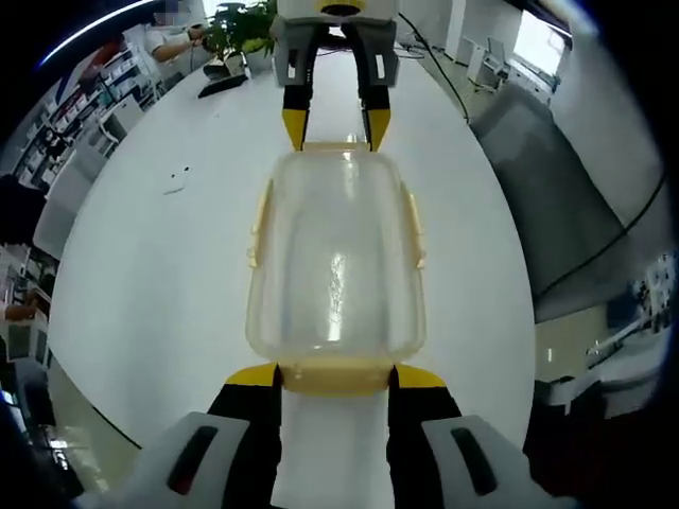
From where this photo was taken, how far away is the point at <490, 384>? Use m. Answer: Measured from the camera, the point at <490, 384> is 0.193 m away.
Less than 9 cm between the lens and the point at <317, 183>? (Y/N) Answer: N
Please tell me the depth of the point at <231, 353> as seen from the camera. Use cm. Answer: Seen from the camera, the point at <231, 353> lies at a depth of 21.9 cm.
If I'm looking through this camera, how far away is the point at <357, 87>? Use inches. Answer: The depth of the point at <357, 87> is 17.1 in.
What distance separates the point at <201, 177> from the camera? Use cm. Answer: The estimated depth of the point at <201, 177> from the camera is 32.5 cm.
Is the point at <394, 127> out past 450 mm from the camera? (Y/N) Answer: N
